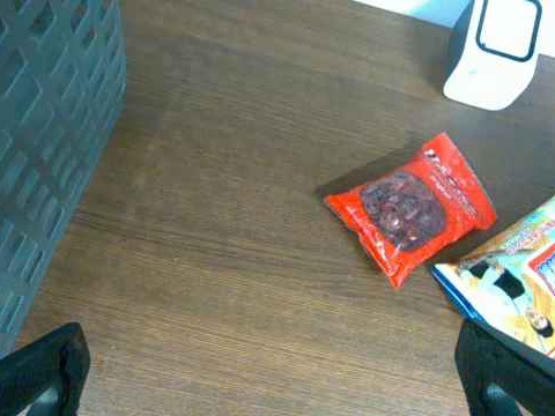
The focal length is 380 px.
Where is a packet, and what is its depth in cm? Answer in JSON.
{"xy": [526, 284], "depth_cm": 36.5}
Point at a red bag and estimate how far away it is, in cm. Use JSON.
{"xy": [411, 212], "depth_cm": 38.1}
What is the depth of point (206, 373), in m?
0.326
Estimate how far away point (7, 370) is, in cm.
6.9
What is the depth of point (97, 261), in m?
0.350
